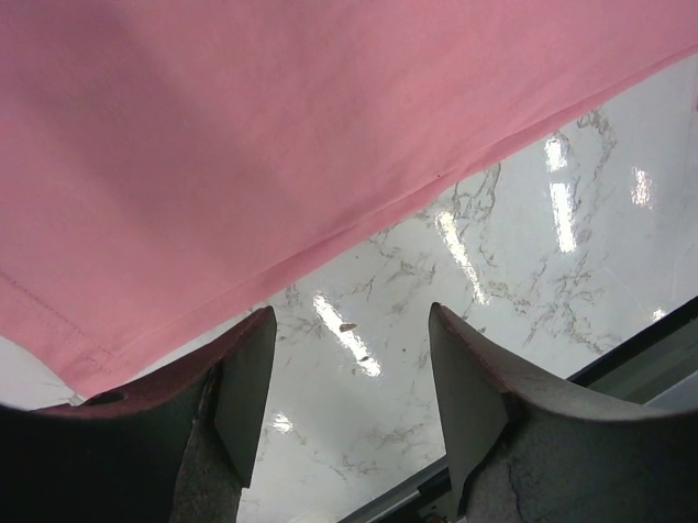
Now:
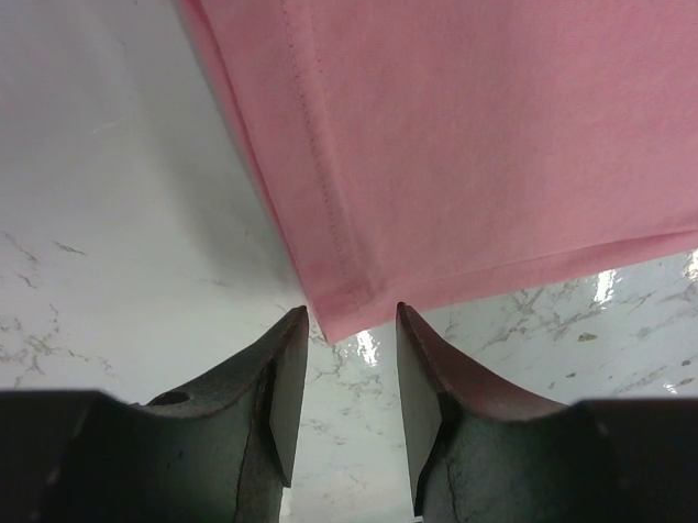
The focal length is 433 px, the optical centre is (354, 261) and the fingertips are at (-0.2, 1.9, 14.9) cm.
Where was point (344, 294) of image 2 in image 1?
[83, 361]
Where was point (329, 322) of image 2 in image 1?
[79, 385]
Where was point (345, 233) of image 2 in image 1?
[52, 319]
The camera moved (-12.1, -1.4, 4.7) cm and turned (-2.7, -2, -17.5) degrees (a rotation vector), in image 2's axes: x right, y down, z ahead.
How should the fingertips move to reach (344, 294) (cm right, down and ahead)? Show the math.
Match in image 1: (83, 361)
Lens distortion: small
Corrected for the turn = (83, 361) rotated by (2.7, 2, 17.5) degrees = (91, 257)
Parallax in x = 91 - 344 = -253 px
Pixels from centre = 91 - 354 = -263 px
Depth = (focal length * move right - pixels from centre * move ahead) / parallax = (433 * (-12.1) - (-263) * 4.7) / (-253) = (-5239.3 - (-1236.1)) / (-253) = -4003.2 / (-253) = 15.8 cm
Right of the camera = (x - centre x) * depth / focal length = (344 - 354) * 15.8 / 433 = -0.4 cm
Down from the camera = (y - centre y) * depth / focal length = (294 - 261) * 15.8 / 433 = 1.2 cm
From the fingertips = (right, down, depth) - fingertips = (-0.4, 1.2, 15.8) - (-0.2, 1.9, 14.9) = (-0.2, -0.7, 0.9) cm
If I closed now, would that point be between the fingertips? maybe
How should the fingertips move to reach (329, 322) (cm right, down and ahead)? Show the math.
Match in image 1: (79, 385)
Lens distortion: small
Corrected for the turn = (79, 385) rotated by (2.7, 2, 17.5) degrees = (81, 278)
Parallax in x = 81 - 329 = -248 px
Pixels from centre = 81 - 354 = -273 px
Depth = (focal length * move right - pixels from centre * move ahead) / parallax = (433 * (-12.1) - (-273) * 4.7) / (-248) = (-5239.3 - (-1283.1)) / (-248) = -3956.2 / (-248) = 16.0 cm
Right of the camera = (x - centre x) * depth / focal length = (329 - 354) * 16.0 / 433 = -0.9 cm
Down from the camera = (y - centre y) * depth / focal length = (322 - 261) * 16.0 / 433 = 2.3 cm
From the fingertips = (right, down, depth) - fingertips = (-0.9, 2.3, 16.0) - (-0.2, 1.9, 14.9) = (-0.7, 0.4, 1.1) cm
If I closed now, would that point be between the fingertips? maybe
